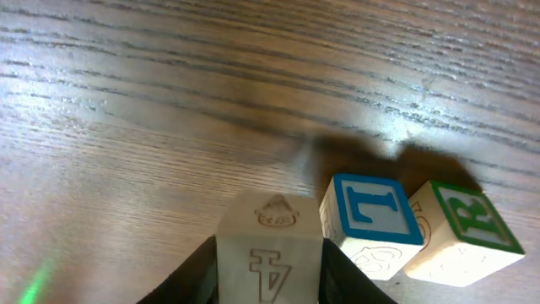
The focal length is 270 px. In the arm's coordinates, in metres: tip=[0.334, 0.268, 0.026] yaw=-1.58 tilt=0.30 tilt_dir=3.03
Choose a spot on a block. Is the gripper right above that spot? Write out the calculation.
Block: pixel (473, 246)
Spot straight below the gripper: (270, 179)
Offset right in the picture ~ 0.073 m
Offset up in the picture ~ 0.002 m
Picture right, in the arm's axes = (cos(yaw), sin(yaw)) = (cos(-1.58), sin(-1.58)) = (-0.009, -1.000)
Picture up, in the arm's axes = (-sin(yaw), cos(yaw)) = (1.000, -0.009)
Move = offset right * picture right + offset up * picture up = 0.073 * (-0.009, -1.000) + 0.002 * (1.000, -0.009) = (0.001, -0.073) m
Target = tip + move = (0.334, 0.268) + (0.001, -0.073) = (0.335, 0.195) m
Distance to move = sqrt(0.001**2 + (-0.073)**2) = 0.073 m
Lined up (within 0.02 m)? 0.073 >= 0.02, so no
